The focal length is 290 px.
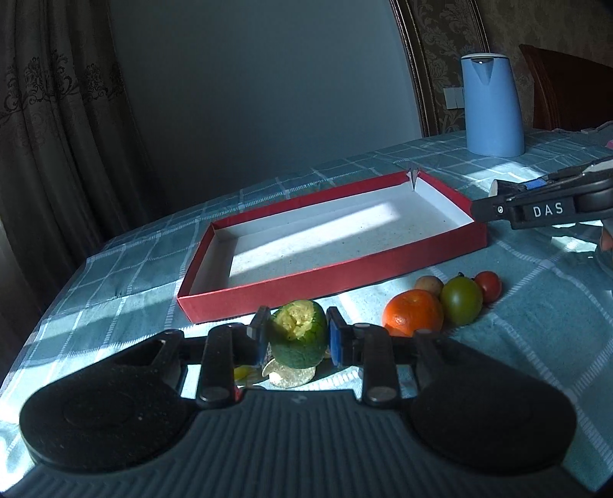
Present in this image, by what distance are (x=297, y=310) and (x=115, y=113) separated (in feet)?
4.455

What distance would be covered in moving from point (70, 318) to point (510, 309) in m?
0.541

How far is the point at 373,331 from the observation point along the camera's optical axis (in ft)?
0.314

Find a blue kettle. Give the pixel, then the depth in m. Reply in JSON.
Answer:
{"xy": [492, 105], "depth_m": 0.445}

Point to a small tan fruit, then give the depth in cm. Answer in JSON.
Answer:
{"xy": [428, 284], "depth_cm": 20.2}

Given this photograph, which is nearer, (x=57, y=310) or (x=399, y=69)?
(x=57, y=310)

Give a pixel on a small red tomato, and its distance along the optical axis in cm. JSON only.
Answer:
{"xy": [489, 285], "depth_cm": 18.3}

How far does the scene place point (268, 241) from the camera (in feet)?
1.247

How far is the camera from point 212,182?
1.264 m

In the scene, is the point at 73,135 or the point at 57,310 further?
the point at 73,135

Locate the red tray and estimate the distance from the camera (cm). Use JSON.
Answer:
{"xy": [336, 274], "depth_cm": 24.3}

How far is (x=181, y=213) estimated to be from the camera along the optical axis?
2.119 ft

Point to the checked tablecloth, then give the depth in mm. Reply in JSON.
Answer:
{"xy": [536, 329], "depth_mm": 141}

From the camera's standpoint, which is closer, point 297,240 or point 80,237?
point 297,240

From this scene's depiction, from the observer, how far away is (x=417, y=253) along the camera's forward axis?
0.791 ft

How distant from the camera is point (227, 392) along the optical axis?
0.062 metres

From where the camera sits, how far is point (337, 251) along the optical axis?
320mm

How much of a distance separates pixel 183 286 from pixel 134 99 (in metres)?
1.276

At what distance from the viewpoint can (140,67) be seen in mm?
1004

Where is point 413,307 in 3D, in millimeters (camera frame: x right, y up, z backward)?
(76, -43, -175)

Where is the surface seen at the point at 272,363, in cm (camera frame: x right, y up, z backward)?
(-1.6, -7.6, -16.7)

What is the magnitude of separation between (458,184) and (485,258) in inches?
8.08

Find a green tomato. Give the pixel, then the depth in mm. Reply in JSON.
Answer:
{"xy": [460, 299], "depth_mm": 174}
